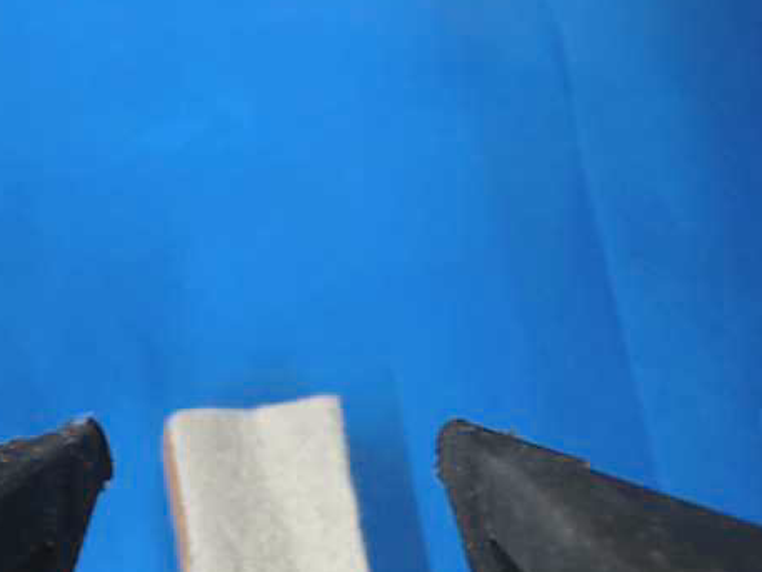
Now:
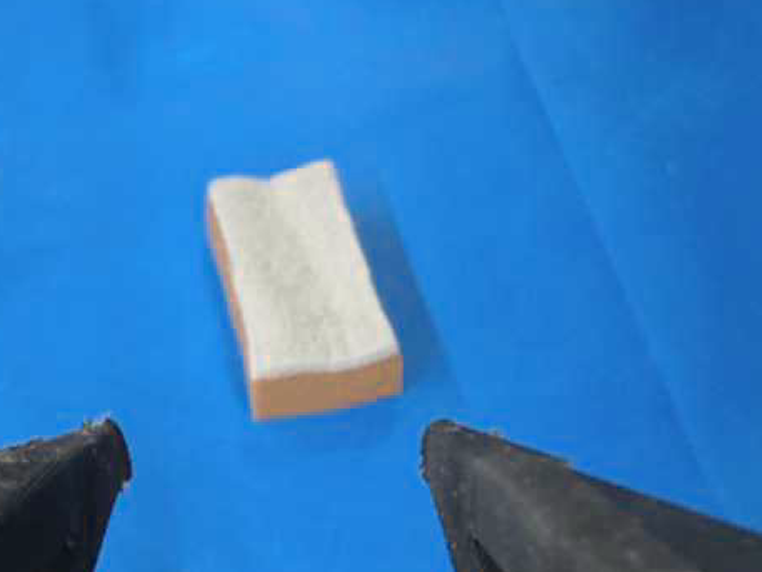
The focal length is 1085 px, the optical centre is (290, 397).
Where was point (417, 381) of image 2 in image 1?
out of view
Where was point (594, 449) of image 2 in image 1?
out of view
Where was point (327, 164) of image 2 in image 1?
[334, 402]
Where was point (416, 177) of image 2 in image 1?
[442, 396]
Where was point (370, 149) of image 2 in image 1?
[388, 342]
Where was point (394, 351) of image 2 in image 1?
out of view
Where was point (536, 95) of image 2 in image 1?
[603, 278]
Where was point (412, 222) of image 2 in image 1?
[432, 470]
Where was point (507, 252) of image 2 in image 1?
hidden
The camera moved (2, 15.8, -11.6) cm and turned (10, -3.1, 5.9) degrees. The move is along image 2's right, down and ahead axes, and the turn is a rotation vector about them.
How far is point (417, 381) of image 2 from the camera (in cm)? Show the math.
In image 1: out of view, so can't triangulate
Depth ~ 42.1 cm
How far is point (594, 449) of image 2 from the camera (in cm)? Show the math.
In image 1: out of view, so can't triangulate
Depth ~ 39.9 cm
